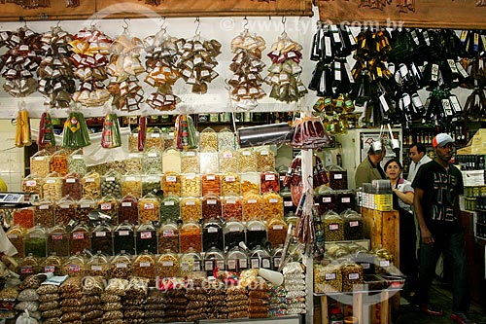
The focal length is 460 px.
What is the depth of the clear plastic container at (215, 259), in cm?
365.8
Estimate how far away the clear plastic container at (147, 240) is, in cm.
385.7
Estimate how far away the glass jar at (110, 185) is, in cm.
444.5
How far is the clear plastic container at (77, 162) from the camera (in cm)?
473.8
